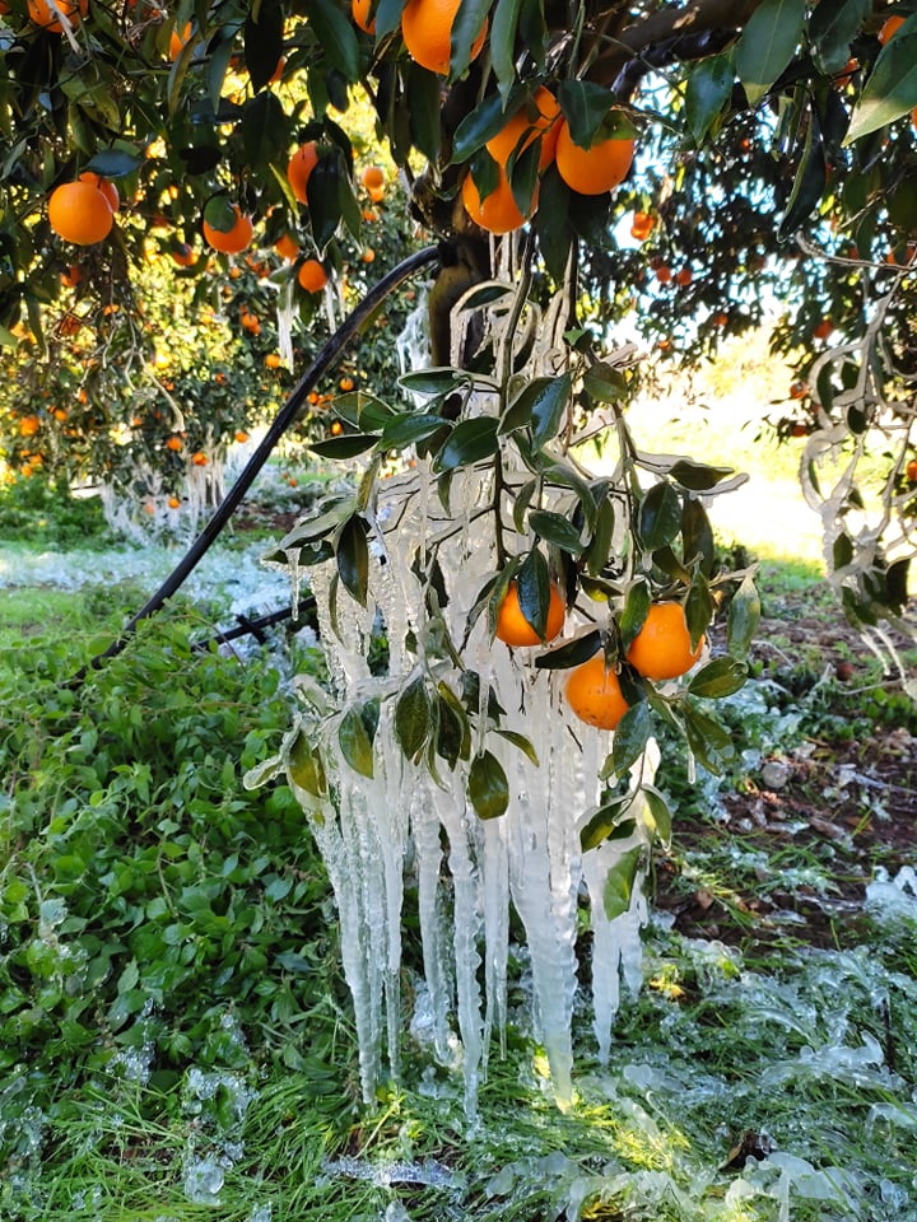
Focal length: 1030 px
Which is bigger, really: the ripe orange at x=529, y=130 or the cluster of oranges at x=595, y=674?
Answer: cluster of oranges
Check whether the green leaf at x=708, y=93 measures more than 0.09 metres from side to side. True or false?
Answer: false
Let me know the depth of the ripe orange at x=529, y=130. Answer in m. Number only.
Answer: 0.912
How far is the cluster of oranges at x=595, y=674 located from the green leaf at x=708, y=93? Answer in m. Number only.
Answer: 0.610
